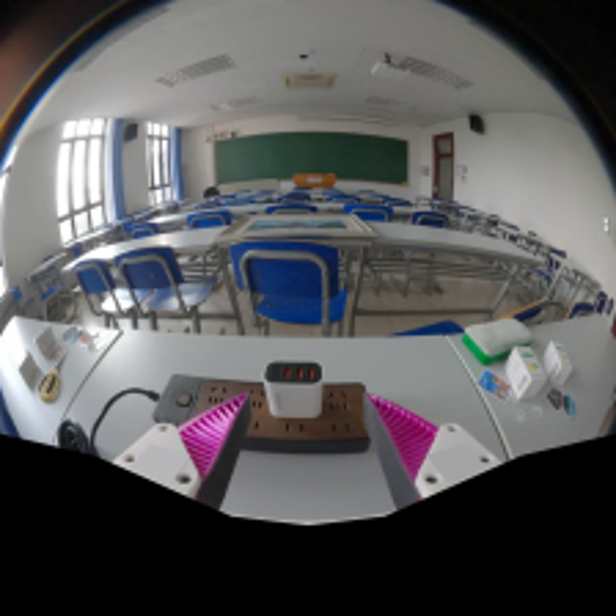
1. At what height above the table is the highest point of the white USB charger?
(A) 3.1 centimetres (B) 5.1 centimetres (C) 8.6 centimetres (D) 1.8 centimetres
(C)
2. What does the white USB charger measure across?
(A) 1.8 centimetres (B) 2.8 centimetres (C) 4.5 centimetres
(C)
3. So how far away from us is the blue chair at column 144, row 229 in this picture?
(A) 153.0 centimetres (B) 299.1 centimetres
(A)
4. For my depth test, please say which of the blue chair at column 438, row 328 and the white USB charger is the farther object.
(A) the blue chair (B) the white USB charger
(A)
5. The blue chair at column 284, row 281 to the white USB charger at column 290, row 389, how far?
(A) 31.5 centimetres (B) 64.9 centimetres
(B)
